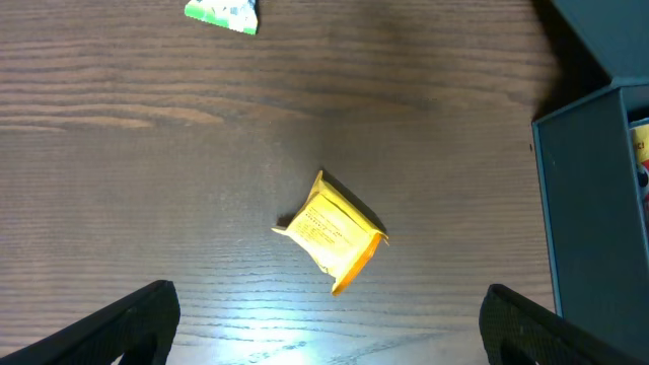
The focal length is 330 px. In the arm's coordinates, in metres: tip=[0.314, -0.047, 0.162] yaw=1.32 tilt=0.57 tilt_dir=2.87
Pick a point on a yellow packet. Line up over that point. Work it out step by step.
Yellow packet: at (332, 232)
Going straight down, the gripper lands at: (323, 251)
Offset right in the image ≈ 0.006 m
Offset up in the image ≈ 0.014 m
Image right, in the arm's axes = (cos(yaw), sin(yaw)) = (cos(1.32), sin(1.32)) = (0.248, 0.969)
Image up, in the arm's axes = (-sin(yaw), cos(yaw)) = (-0.969, 0.248)
Move = offset right × image right + offset up × image up = 0.006 × (0.248, 0.969) + 0.014 × (-0.969, 0.248) = (-0.012, 0.009) m
New position = tip + move = (0.314, -0.047) + (-0.012, 0.009) = (0.302, -0.038) m
Distance to move = √((-0.012)² + 0.009²) = 0.015 m
Lined up already (within 0.02 m)? 0.015 < 0.02, so yes
